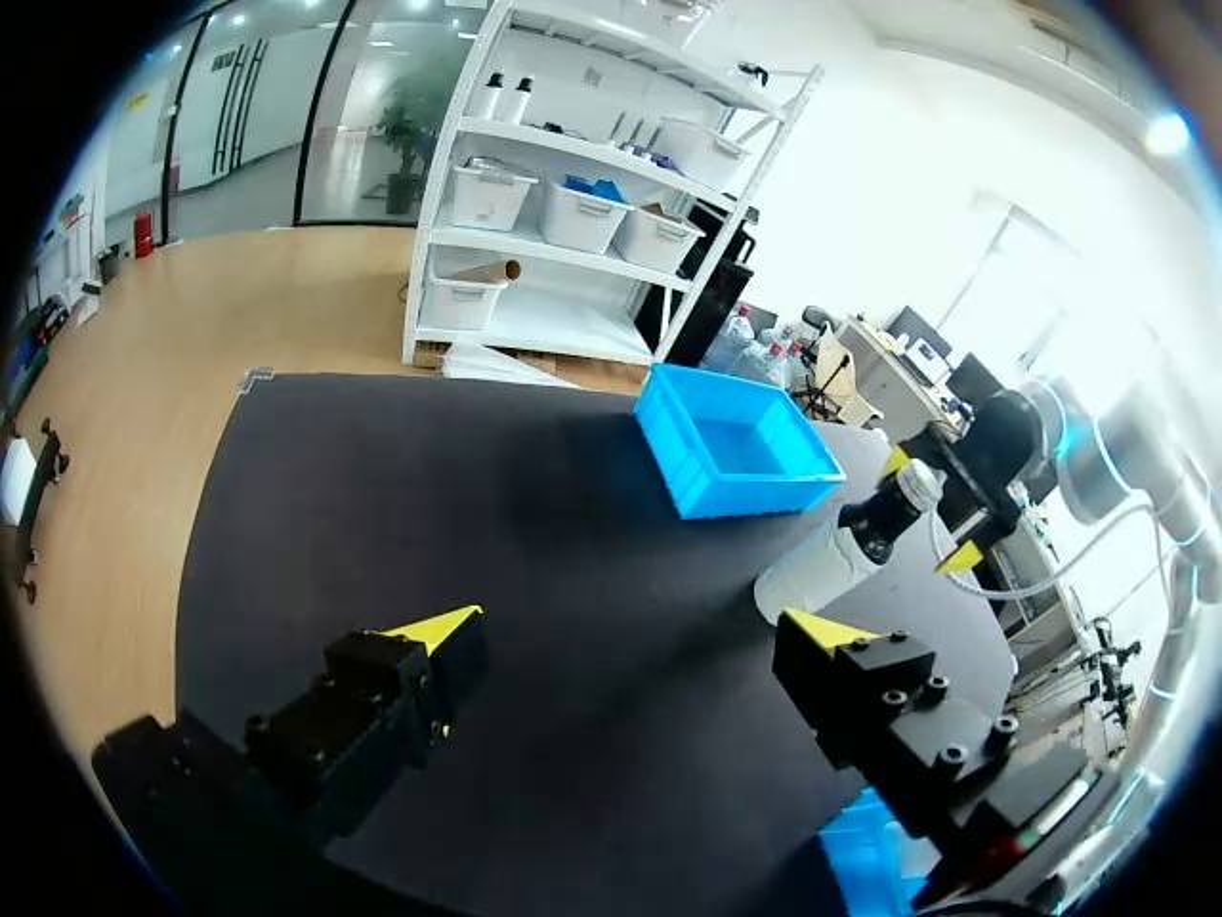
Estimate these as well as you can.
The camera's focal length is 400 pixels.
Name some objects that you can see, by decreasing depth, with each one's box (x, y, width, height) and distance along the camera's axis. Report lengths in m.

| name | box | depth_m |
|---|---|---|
| clear plastic bottle | [699, 306, 55, 67] | 1.968 |
| office chair | [794, 332, 90, 94] | 1.823 |
| white metal shelf | [418, 283, 235, 82] | 1.621 |
| white storage bin | [615, 208, 90, 65] | 1.343 |
| white storage bin | [420, 266, 88, 65] | 1.321 |
| cardboard tube | [449, 260, 72, 23] | 1.311 |
| white metal shelf | [430, 208, 261, 84] | 1.206 |
| white storage bin | [540, 180, 92, 74] | 1.197 |
| white storage bin | [653, 118, 97, 73] | 1.134 |
| white metal shelf | [458, 117, 277, 93] | 1.081 |
| white storage bin | [453, 166, 85, 65] | 1.076 |
| blue plastic bin | [634, 365, 210, 155] | 0.510 |
| white bottle | [754, 460, 187, 167] | 0.281 |

